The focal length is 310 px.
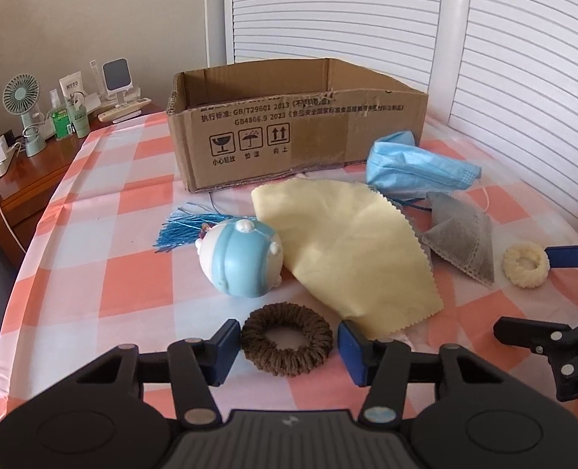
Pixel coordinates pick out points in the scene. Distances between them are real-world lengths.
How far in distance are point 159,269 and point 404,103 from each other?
0.855ft

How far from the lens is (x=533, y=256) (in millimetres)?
191

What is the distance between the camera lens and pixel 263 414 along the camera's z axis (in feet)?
0.184

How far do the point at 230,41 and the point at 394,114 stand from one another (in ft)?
2.791

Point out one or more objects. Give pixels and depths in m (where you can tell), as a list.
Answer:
- open cardboard box (293, 122): 0.246 m
- yellow cloth (355, 257): 0.167 m
- blue round toy (241, 261): 0.153 m
- wooden nightstand (18, 175)
- blue tassel (178, 226): 0.226 m
- brown scrunchie (286, 339): 0.150 m

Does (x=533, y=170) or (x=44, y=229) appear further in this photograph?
(x=533, y=170)

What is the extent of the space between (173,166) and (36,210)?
0.384m

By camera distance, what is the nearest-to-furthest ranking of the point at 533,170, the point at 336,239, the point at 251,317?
the point at 251,317
the point at 336,239
the point at 533,170

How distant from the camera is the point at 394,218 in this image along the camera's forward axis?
18.3 cm

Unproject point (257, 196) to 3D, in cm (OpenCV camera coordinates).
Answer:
(-2.3, -2.8, 22.5)

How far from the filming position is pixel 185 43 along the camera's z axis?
82.2cm

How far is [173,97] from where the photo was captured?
25.0cm

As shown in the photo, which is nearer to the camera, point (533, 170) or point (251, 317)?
point (251, 317)

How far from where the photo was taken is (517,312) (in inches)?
6.35

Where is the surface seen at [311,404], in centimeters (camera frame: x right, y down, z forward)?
(1.1, 8.0, 12.9)

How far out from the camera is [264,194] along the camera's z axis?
0.732ft

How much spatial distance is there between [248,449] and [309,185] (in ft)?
0.650

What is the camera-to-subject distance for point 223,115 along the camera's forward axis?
0.728 ft
